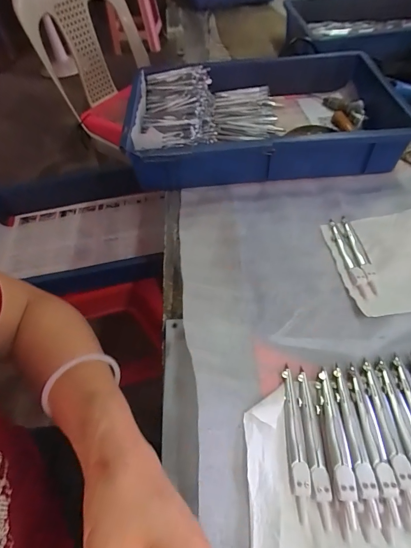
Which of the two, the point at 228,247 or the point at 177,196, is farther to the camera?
the point at 177,196

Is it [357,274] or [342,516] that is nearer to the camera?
[342,516]

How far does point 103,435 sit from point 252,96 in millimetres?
631

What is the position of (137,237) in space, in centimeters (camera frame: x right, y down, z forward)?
(-14.6, -7.8, 69.5)

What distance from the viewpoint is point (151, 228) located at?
2.285ft

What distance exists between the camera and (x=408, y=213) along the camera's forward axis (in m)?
0.434

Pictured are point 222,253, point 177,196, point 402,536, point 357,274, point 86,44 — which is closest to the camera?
point 402,536

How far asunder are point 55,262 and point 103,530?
0.575 m

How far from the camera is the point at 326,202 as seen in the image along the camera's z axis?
0.468 m

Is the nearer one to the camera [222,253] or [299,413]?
[299,413]

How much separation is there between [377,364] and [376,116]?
45.5 cm

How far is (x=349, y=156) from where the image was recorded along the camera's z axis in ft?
1.517

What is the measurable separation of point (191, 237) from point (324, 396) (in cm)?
25.9

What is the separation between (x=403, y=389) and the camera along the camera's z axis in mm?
299

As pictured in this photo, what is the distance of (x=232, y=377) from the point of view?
0.998 feet

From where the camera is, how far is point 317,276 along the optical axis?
39.5cm

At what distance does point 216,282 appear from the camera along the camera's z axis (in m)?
0.390

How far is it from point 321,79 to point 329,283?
471 mm

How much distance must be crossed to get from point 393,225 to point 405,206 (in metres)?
0.040

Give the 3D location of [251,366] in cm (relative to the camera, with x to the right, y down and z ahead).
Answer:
(4.6, 9.4, 32.0)

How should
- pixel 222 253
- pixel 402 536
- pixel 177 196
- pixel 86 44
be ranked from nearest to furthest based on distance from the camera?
pixel 402 536 < pixel 222 253 < pixel 177 196 < pixel 86 44

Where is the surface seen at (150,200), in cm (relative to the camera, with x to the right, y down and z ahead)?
(-13.0, -17.3, 76.4)

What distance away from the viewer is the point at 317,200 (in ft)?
1.553
